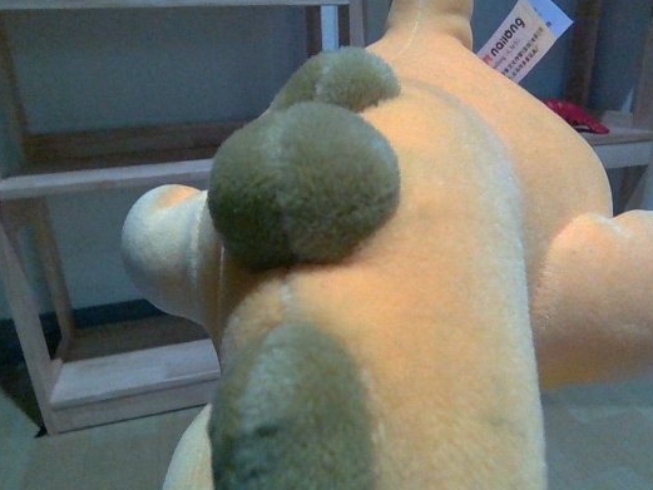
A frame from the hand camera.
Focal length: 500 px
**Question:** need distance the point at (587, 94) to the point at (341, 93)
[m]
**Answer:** About 1.176 m

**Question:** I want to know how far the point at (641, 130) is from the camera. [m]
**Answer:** About 0.944 m

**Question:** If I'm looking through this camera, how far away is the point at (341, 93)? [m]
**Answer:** About 0.080 m

